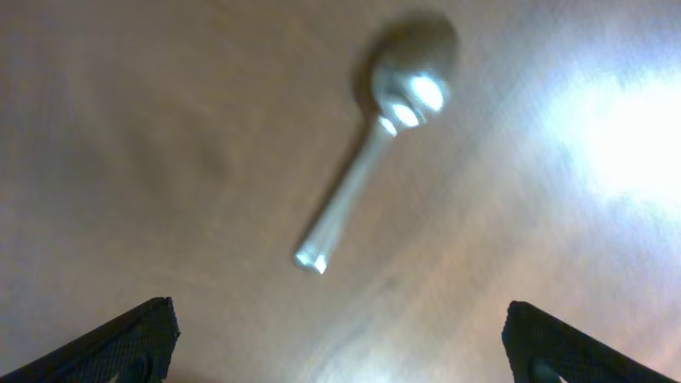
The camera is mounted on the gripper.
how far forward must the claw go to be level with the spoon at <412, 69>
Approximately 0.145 m.
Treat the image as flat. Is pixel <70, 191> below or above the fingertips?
Above.
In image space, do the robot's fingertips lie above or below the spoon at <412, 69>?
Below.
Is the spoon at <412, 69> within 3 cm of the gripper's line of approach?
no
